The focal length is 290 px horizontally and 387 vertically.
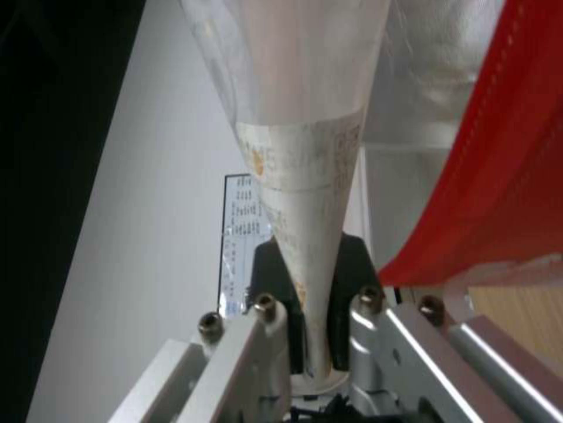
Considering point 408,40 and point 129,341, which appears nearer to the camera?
point 408,40

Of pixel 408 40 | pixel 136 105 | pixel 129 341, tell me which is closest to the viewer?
pixel 408 40

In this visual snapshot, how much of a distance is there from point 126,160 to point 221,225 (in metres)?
1.266

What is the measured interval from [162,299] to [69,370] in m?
0.893

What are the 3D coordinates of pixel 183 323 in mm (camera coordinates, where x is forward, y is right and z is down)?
(2385, -829, 670)

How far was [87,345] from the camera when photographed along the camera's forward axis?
245.3cm

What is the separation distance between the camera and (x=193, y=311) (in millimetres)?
2390

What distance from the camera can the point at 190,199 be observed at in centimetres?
275.8

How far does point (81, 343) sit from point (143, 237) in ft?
2.778

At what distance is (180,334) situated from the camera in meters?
2.325

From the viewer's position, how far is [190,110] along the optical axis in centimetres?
311.9

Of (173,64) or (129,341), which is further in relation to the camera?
(173,64)

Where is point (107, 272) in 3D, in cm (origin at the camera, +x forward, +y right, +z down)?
(263.5, -163.5, 38.7)

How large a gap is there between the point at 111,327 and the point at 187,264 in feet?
2.516

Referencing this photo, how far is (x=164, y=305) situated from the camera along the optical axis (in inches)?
96.77

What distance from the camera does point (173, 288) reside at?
2.494 meters

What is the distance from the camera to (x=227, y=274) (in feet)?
7.989

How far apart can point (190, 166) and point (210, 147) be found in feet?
0.813

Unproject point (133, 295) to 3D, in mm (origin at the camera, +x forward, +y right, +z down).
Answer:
(2531, -1336, 528)

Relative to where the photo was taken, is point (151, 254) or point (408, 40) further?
point (151, 254)

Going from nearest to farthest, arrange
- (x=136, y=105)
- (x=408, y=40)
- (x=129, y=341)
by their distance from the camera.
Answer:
1. (x=408, y=40)
2. (x=129, y=341)
3. (x=136, y=105)

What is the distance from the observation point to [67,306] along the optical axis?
2.580 metres

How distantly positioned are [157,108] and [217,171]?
1.019 metres
